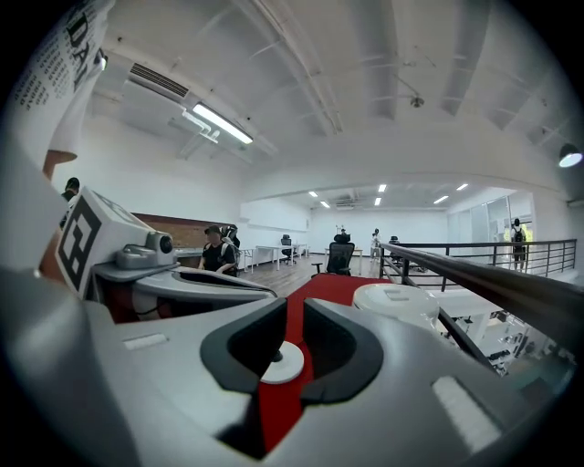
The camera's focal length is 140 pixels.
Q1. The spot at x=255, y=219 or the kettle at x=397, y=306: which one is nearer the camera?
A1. the kettle at x=397, y=306

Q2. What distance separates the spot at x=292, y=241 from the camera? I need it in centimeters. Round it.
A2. 557 cm

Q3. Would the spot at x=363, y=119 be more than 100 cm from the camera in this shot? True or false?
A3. true

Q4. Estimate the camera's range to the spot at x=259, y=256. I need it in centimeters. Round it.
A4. 443 cm

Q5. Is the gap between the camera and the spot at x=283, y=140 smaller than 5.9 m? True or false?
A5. true

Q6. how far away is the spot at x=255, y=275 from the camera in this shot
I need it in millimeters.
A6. 3258 mm

